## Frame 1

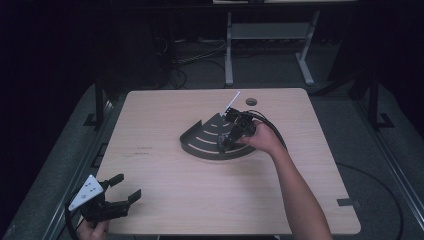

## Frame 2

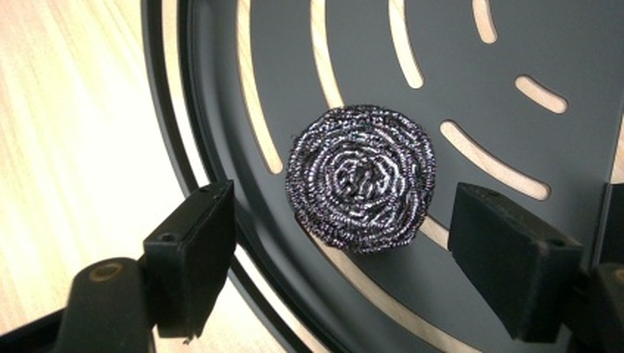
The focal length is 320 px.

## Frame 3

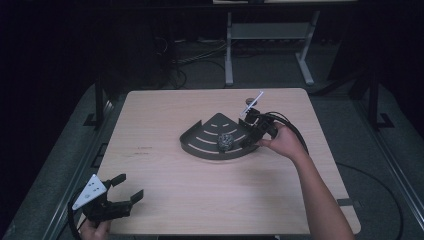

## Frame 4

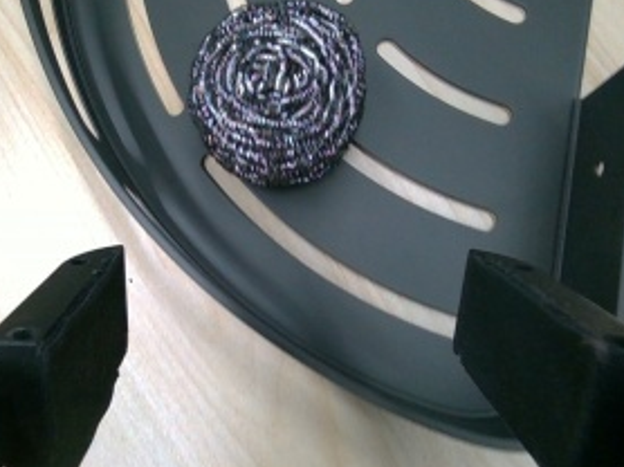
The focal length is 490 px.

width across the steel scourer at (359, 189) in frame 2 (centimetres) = 5
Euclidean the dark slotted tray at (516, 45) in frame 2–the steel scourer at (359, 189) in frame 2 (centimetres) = 11
